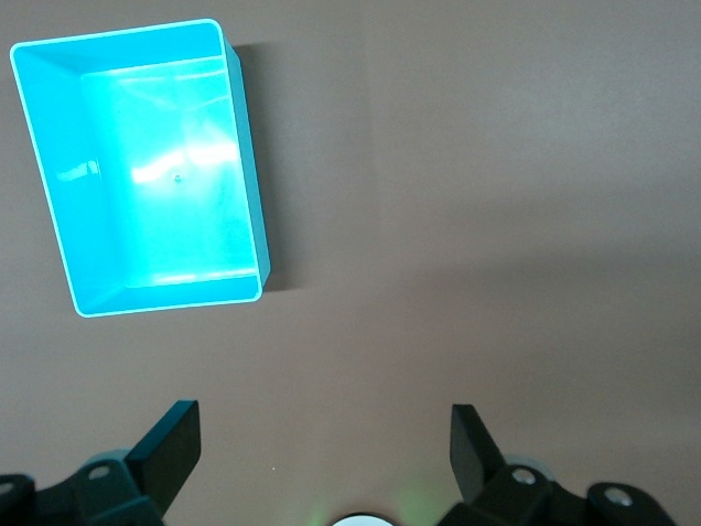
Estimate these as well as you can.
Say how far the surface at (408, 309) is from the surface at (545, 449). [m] 0.330
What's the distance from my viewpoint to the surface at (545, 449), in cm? 68.0
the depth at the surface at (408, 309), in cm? 63.2
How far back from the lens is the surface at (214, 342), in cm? 65.1
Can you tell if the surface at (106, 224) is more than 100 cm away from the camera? no
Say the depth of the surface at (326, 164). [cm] 58.9
